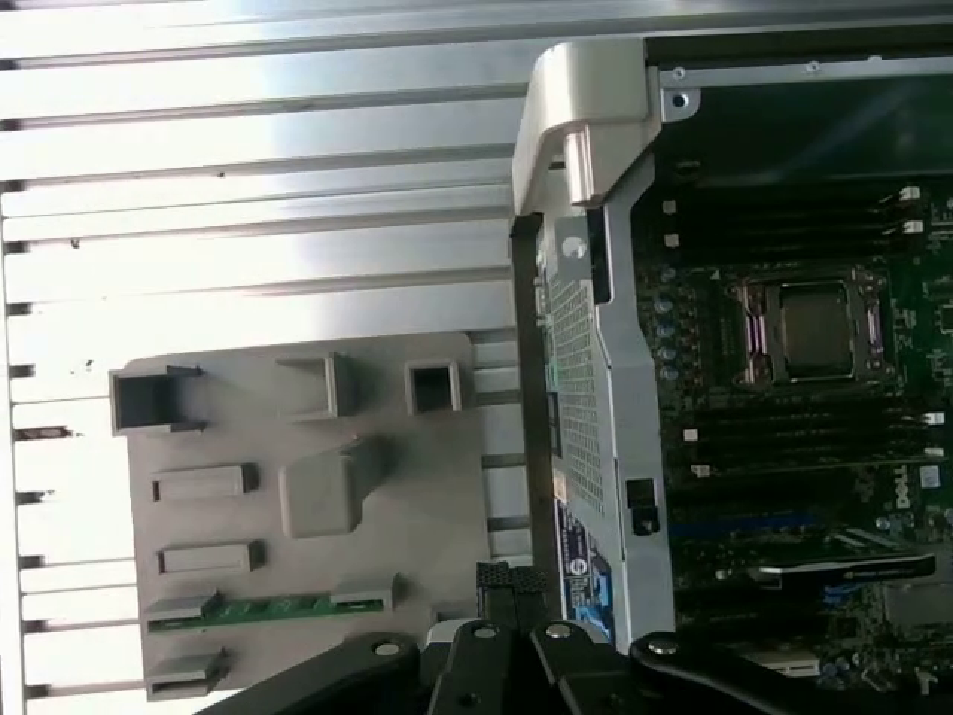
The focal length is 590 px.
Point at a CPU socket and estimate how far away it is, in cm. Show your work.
Location: (812, 323)
Opposite edges: (744, 332), (880, 323)
Span in the image = √((880 - 744)² + (332 - 323)²) = 136 px
Actual span ≈ 8.5 cm
Depth = focal length · actual span / span in the image = 590 · 8.5 / 136 = 36.9 cm
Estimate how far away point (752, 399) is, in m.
0.358
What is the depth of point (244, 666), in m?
0.358
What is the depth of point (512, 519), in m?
0.374
